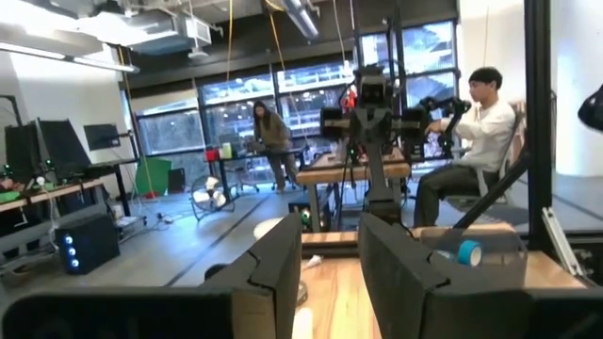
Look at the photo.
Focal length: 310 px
[request] Quick one: depth of the point at column 115, row 130?
[reply] Approximately 4.06 metres.
[request] Say how much deeper the point at column 89, row 15 sits than the point at column 39, row 169.
[reply] Approximately 0.63 metres.
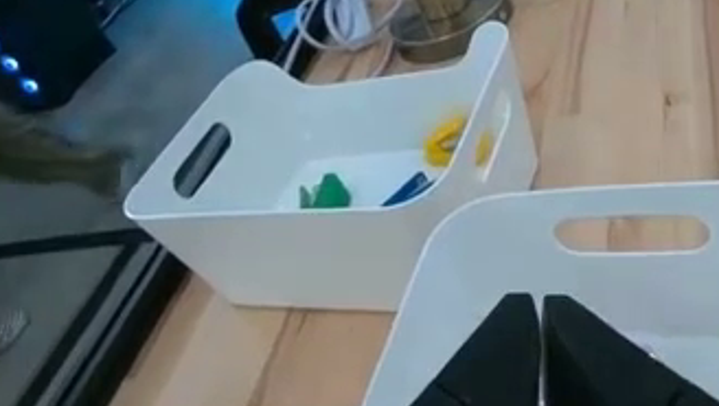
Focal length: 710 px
[request] Quick one: depth of the point at column 257, row 299?
[reply] Approximately 0.40 metres.
[request] Say how much deeper the point at column 16, row 224 sits than the point at column 277, row 196.
[reply] Approximately 2.21 metres.
